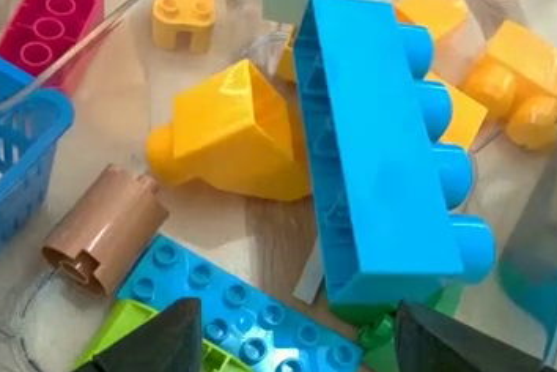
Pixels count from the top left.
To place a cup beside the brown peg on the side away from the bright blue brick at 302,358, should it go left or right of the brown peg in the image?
Left.
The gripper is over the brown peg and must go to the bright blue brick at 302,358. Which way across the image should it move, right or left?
Right.
